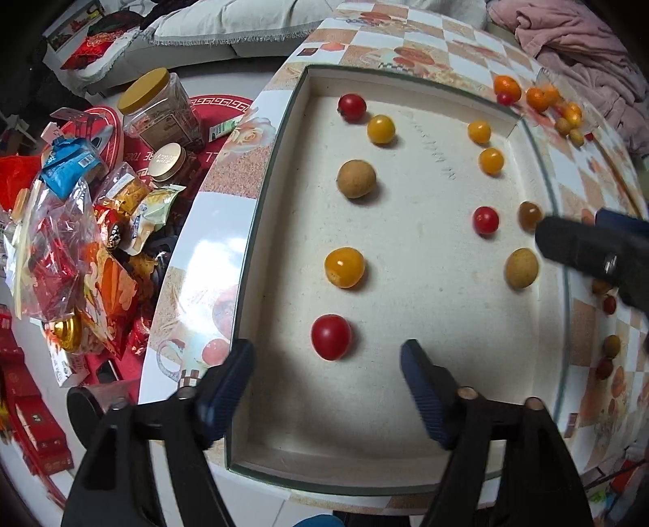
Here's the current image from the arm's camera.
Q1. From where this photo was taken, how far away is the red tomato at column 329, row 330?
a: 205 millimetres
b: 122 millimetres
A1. b

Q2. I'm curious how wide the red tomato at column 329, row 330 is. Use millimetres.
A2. 21 millimetres.

